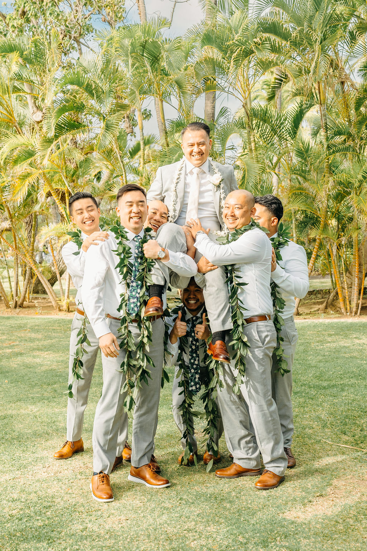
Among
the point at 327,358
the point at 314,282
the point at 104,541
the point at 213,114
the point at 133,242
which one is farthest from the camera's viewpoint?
the point at 314,282

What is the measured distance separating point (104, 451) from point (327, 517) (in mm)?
1584

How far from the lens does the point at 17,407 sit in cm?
559

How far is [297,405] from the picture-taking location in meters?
5.52

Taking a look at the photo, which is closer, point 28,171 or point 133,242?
point 133,242

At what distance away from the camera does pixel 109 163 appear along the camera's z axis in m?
12.9

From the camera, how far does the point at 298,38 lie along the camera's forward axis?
10.4 meters

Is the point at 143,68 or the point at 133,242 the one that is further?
the point at 143,68

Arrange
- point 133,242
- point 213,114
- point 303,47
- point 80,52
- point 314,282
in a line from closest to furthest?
1. point 133,242
2. point 303,47
3. point 213,114
4. point 80,52
5. point 314,282

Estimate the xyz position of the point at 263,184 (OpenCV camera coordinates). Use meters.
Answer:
(1.85, -2.12, 10.89)

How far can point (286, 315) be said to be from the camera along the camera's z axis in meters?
4.04

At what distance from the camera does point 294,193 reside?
38.4 feet

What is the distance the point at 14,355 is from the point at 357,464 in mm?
6512

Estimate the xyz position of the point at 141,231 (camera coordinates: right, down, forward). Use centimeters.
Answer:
(-33, -34, 366)

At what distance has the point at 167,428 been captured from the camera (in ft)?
16.0

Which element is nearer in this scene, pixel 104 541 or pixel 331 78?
pixel 104 541

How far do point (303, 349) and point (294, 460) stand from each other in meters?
4.77

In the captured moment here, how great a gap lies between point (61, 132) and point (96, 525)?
969 centimetres

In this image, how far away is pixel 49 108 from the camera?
11.0 m

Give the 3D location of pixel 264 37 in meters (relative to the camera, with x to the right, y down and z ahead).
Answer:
(1.84, -5.38, 10.60)

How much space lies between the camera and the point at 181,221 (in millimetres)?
4121

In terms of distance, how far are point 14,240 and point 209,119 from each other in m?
6.96

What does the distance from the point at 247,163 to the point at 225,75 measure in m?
2.23
